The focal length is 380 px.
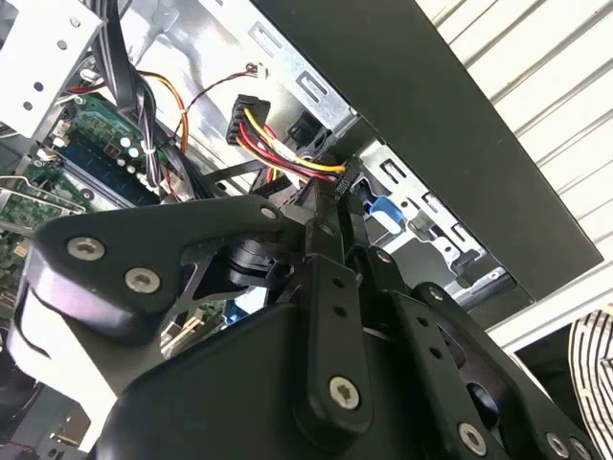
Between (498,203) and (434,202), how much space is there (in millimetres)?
26

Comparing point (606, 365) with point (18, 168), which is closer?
point (18, 168)

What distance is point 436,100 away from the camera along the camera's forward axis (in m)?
0.134

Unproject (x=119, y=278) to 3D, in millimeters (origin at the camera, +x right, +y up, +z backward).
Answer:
(-33, -9, -67)

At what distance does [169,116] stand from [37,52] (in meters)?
0.177

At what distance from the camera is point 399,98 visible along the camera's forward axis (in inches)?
5.25

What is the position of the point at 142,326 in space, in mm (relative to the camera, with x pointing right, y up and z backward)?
(-28, -17, -65)

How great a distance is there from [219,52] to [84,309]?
266 millimetres

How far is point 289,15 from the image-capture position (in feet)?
0.393

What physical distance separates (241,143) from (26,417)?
1.066 feet

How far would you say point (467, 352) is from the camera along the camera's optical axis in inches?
4.06

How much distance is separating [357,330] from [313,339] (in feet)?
0.041

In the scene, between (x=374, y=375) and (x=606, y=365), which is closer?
(x=374, y=375)

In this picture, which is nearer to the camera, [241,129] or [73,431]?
[241,129]

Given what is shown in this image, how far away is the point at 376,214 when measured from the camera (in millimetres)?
172

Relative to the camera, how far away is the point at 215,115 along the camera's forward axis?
310mm

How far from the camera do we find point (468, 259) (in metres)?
0.183

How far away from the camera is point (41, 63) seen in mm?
138

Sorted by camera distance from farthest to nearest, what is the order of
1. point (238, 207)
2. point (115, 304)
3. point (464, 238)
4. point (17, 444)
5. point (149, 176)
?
point (17, 444)
point (149, 176)
point (464, 238)
point (238, 207)
point (115, 304)

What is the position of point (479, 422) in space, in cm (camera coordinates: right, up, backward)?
(3.3, -3.6, -7.0)

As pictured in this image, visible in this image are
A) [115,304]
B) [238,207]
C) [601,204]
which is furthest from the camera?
[601,204]

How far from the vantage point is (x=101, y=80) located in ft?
0.856

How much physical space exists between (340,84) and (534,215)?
0.100 meters
